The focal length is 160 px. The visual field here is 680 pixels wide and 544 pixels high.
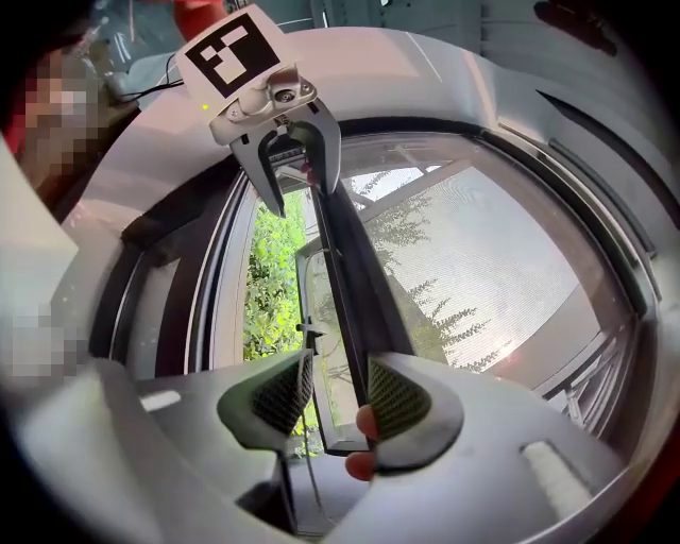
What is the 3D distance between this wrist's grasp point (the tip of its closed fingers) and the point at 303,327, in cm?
30.3

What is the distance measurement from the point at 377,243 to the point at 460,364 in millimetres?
400

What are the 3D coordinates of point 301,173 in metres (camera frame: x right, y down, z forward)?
(-0.101, -0.267, 0.393)

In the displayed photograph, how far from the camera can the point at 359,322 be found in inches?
4.22

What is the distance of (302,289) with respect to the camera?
0.55m

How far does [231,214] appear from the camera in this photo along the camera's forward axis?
240mm

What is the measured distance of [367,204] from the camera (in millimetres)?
524

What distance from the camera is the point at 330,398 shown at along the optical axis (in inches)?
15.32

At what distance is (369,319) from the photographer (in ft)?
0.35

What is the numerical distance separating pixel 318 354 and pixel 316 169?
1.481 feet

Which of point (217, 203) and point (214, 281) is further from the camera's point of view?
point (217, 203)

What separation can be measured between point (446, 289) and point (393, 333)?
348mm

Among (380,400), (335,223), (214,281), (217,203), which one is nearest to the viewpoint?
(380,400)

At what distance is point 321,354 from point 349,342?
0.40 metres

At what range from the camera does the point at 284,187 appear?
0.43 m

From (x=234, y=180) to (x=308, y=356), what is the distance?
0.38 meters

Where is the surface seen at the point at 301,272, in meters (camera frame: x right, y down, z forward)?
(-0.137, 0.001, 0.585)

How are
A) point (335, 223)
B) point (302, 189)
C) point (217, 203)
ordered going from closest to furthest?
point (335, 223) < point (217, 203) < point (302, 189)

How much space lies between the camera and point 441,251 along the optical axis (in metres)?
0.39

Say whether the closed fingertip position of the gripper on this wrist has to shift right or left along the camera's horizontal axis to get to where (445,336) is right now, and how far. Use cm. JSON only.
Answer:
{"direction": "right", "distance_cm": 26.0}

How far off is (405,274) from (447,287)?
11.5 cm

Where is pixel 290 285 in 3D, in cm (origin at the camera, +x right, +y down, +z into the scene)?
(-22.2, 6.0, 73.3)

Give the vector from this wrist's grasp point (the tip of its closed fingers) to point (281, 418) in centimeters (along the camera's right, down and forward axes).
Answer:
(-2.5, 2.8, -3.7)

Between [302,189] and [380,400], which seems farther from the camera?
[302,189]

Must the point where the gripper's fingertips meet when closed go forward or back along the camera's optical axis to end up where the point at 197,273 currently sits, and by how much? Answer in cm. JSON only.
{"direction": "forward", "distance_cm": 5.6}

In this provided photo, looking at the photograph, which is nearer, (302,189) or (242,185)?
(242,185)

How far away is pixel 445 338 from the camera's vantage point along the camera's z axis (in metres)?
0.33
